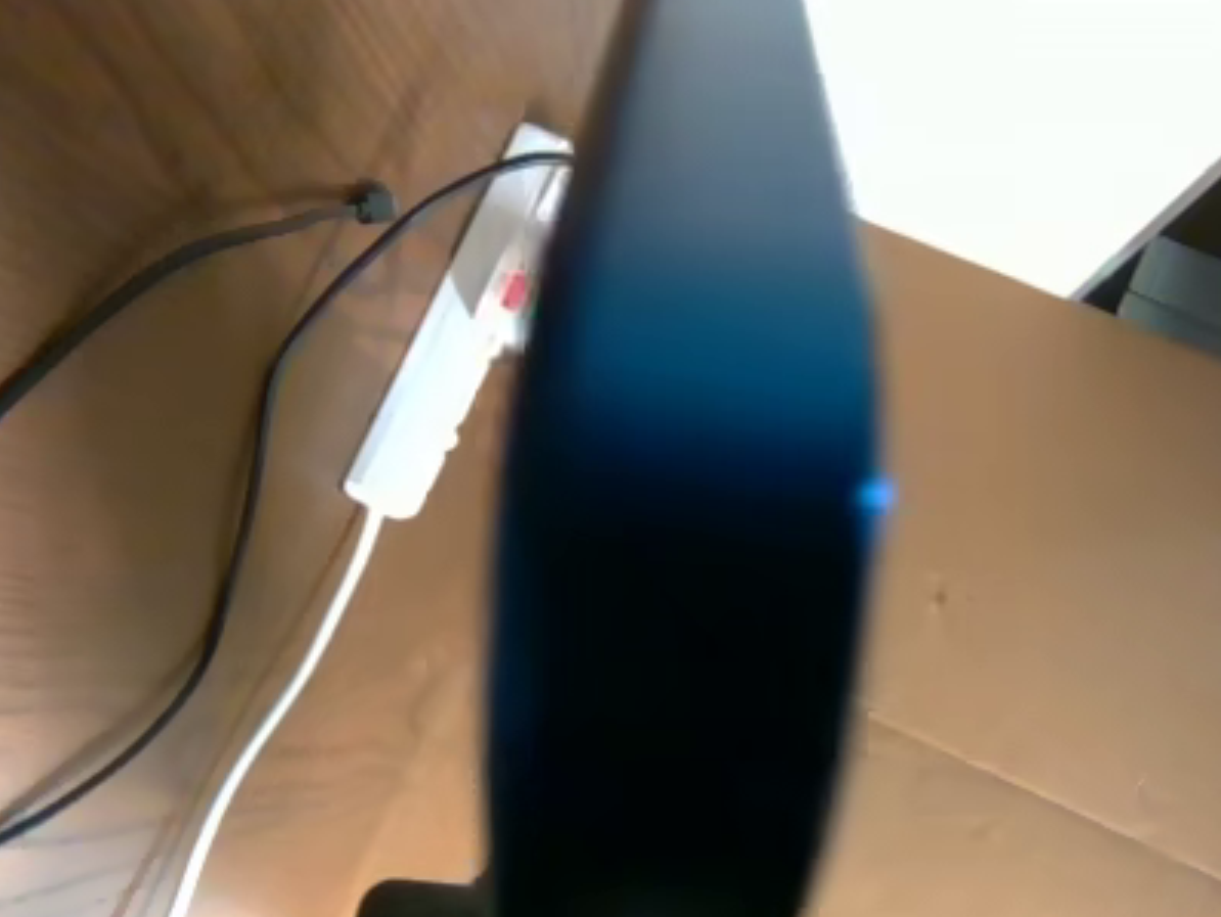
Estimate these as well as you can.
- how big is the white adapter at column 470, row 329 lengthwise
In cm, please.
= 19
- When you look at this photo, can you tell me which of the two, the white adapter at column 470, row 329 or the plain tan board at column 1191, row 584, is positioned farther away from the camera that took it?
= plain tan board
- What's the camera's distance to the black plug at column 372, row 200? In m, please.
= 0.39
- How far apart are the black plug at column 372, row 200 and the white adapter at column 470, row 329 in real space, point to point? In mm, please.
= 105
